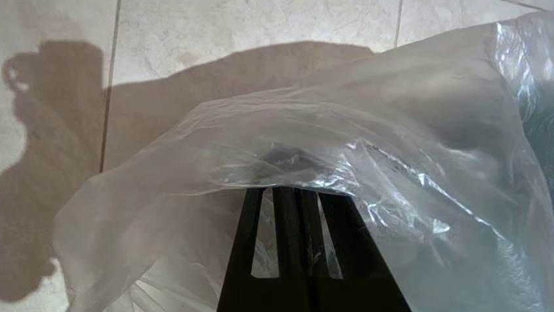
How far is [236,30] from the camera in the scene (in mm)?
451

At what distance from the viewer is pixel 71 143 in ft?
1.329

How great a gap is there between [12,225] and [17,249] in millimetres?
24

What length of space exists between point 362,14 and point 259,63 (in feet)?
0.440

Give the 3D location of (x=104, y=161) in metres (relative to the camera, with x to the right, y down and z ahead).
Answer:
(-0.175, 0.005, 0.414)

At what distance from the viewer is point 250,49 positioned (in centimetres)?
45.6

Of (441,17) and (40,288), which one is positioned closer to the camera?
(40,288)

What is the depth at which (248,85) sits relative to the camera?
0.457 metres

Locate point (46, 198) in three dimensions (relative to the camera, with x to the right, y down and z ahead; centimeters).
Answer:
(-22.7, 4.2, 39.8)

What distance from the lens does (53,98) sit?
399 millimetres

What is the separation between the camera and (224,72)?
0.449 m

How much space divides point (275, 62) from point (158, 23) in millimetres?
128

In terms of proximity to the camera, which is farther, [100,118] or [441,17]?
[441,17]

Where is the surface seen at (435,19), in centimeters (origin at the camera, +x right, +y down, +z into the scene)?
(18.5, -16.1, 51.5)

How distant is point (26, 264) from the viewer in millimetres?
392

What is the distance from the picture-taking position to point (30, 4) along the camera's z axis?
1.261 ft

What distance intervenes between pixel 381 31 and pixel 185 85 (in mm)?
234

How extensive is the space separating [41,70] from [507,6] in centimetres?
54.1

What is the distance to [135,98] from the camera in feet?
1.385

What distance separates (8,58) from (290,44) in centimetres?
28.1
